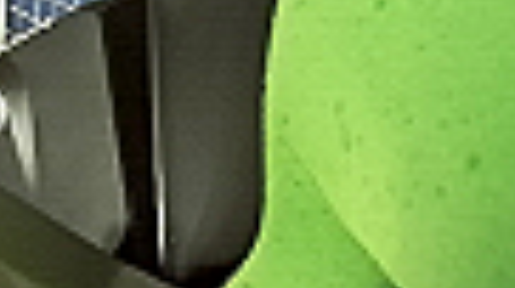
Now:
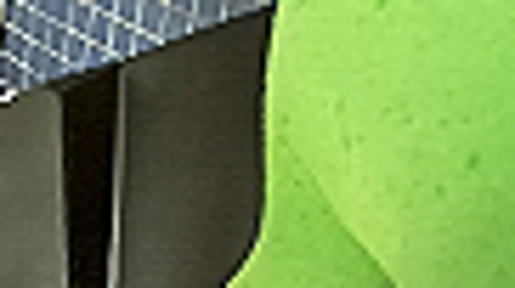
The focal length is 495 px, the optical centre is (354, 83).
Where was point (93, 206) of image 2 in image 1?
[136, 112]
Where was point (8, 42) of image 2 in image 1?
out of view
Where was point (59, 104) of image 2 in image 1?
[99, 24]
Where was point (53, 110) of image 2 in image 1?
[93, 29]
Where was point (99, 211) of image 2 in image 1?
[141, 117]
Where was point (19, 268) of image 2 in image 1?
[74, 171]
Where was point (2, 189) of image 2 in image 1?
[51, 105]
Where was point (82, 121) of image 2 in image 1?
[120, 39]
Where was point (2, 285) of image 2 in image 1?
[59, 188]
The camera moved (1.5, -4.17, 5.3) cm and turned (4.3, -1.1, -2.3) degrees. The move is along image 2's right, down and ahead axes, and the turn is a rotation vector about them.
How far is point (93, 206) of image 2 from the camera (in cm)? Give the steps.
In image 1: (136, 112)
Lens distortion: small
With the camera's turn undone = (136, 112) rotated by (-4.3, 1.1, 2.3) degrees = (144, 141)
Shift in y = 141 - 206 = -65 px
Pixels from centre = 141 - 83 = 58 px
Depth = (focal length * move down - pixels from centre * move ahead) / shift = (495 * (-4.17) - 58 * 5.3) / (-65) = (-2064.15 - 307.4) / (-65) = -2371.55 / (-65) = 36.5 cm
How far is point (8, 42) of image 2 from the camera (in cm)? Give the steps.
In image 1: out of view, so can't triangulate
Depth by eye ≈ 86.8 cm
